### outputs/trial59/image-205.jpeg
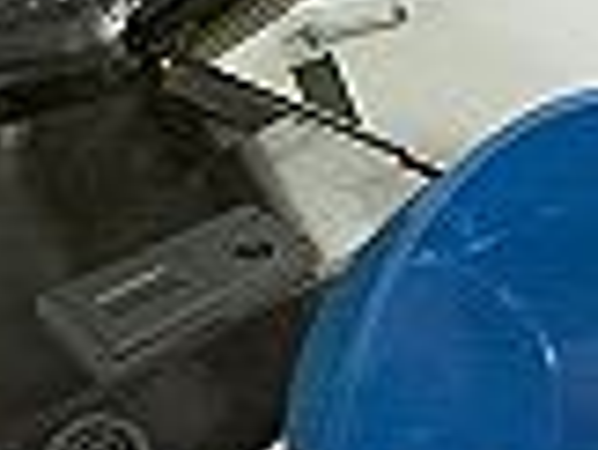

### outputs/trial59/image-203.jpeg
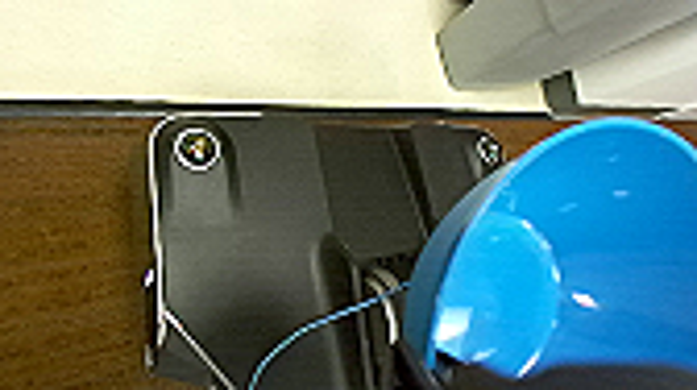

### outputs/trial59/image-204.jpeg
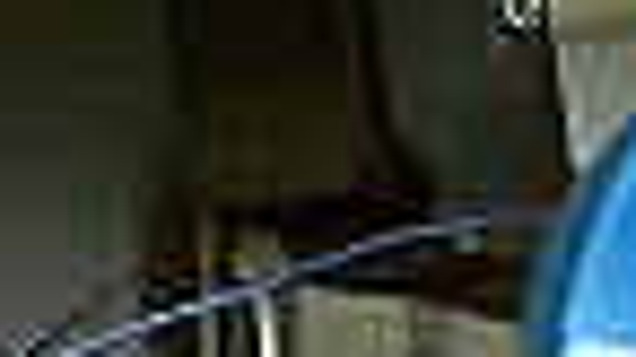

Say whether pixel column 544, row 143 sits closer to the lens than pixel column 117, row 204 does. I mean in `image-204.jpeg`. Nope
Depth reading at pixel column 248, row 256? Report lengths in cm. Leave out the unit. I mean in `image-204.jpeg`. 48.0
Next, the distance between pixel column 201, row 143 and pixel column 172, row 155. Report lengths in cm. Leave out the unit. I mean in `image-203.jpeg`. 3.7
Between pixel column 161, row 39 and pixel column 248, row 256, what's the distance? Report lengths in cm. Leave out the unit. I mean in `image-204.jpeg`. 15.9
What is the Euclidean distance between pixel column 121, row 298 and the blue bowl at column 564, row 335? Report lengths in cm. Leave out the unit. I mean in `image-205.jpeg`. 29.3
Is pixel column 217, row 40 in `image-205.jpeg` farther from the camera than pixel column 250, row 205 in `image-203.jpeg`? Yep
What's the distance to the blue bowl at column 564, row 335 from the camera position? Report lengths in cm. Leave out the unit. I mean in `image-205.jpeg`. 24.4
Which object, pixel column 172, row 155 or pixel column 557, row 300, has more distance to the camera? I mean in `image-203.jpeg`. pixel column 172, row 155
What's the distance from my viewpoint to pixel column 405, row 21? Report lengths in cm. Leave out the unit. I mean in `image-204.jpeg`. 66.0
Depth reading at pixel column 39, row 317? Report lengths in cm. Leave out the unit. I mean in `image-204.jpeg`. 48.1
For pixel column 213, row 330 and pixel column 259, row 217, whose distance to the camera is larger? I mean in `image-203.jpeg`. pixel column 259, row 217
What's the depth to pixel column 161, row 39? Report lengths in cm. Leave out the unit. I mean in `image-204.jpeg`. 52.7
